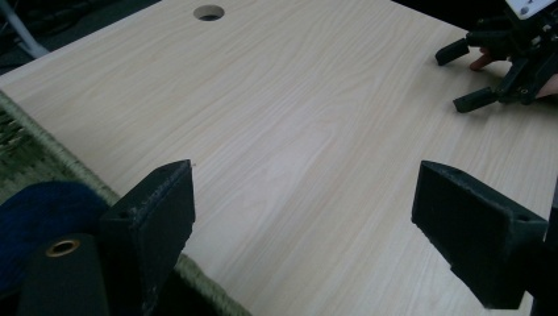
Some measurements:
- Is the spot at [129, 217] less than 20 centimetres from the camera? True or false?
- true
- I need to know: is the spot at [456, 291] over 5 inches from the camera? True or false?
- true
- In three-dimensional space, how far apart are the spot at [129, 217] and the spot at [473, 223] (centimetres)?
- about 8.4 centimetres
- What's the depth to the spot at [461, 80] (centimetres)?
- about 40.1 centimetres
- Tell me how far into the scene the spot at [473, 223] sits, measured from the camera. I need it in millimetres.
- about 73 millimetres
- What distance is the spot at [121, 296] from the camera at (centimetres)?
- about 6.5 centimetres
